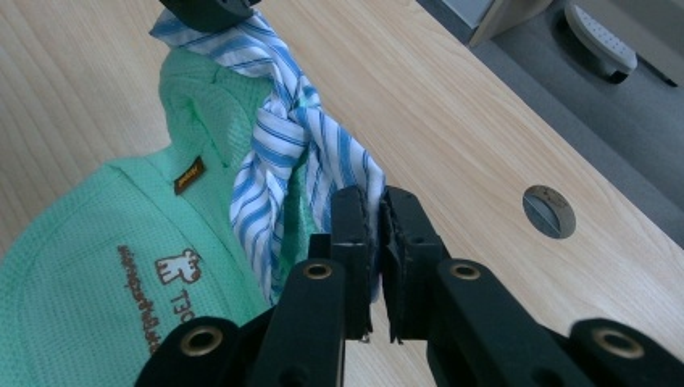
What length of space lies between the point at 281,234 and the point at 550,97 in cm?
141.4

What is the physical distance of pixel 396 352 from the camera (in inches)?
8.32

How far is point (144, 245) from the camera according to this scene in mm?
206

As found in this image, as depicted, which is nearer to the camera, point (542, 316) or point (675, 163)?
point (542, 316)

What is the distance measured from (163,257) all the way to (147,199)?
4.1 cm

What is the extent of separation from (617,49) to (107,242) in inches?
67.52

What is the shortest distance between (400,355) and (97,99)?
268 millimetres

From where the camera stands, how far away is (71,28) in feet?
0.887

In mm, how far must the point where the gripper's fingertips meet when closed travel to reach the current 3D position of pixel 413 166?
177

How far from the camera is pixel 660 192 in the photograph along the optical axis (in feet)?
3.706

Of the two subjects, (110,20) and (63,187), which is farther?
(110,20)

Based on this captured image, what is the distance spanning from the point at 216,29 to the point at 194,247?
0.441 ft

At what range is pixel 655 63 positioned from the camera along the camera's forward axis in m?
0.920

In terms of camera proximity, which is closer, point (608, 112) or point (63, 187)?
point (63, 187)

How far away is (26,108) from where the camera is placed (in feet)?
0.760

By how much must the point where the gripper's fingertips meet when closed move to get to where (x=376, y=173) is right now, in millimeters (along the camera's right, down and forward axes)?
(0, -11, -26)

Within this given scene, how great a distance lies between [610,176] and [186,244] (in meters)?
1.321

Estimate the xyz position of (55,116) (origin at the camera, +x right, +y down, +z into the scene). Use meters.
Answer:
(-0.192, -0.051, 0.233)

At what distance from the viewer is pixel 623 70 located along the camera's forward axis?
4.282ft

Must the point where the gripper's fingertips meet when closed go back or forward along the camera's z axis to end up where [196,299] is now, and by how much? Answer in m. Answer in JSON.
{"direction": "forward", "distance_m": 0.088}

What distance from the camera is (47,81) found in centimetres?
24.4

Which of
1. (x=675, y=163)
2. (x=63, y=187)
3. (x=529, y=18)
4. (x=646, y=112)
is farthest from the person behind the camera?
(x=529, y=18)

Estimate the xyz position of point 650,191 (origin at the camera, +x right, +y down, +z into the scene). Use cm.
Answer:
(100.0, -0.6, 112.4)

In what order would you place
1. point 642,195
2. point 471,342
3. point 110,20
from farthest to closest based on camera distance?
1. point 642,195
2. point 110,20
3. point 471,342

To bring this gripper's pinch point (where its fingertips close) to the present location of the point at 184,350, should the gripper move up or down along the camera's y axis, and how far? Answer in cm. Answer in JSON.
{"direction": "down", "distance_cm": 1.8}

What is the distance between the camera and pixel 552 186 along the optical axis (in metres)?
0.302

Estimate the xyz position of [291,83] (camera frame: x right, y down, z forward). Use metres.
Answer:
(-0.016, -0.034, 0.108)
